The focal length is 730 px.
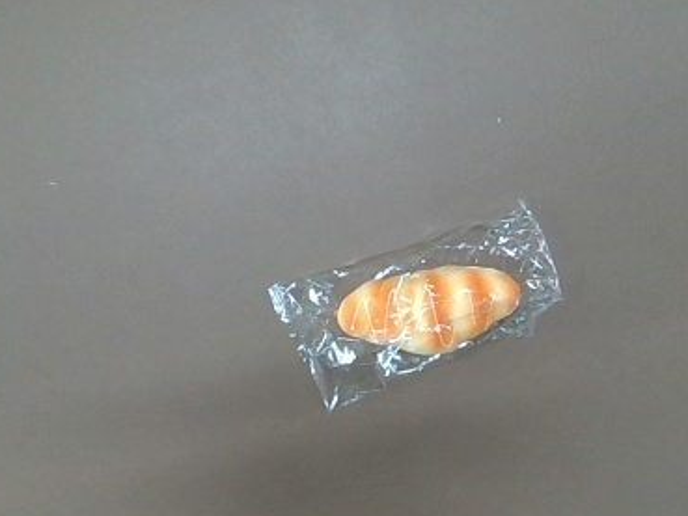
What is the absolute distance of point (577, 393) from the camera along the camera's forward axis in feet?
1.801

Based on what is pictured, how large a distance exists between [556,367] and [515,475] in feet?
0.292

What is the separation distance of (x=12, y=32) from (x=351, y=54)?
0.245m

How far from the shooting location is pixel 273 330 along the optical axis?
0.539 metres

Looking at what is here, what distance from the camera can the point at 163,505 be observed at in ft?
1.771

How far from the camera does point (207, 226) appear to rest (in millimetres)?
537

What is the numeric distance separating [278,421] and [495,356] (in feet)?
0.560

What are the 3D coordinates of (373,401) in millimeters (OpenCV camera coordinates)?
(22, 109, 542)

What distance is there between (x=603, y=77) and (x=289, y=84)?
223mm

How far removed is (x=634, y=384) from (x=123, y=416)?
0.390 m

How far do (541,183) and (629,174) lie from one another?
6.3 cm

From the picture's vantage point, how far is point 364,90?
53.5 centimetres

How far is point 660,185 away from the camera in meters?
0.544

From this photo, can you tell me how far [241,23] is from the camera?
0.530 m

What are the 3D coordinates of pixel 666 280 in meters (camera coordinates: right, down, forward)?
(0.239, 0.018, 0.548)

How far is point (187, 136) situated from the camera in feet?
1.751

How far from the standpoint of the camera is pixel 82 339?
536 millimetres

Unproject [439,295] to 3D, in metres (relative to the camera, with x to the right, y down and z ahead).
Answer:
(0.067, 0.027, 0.515)
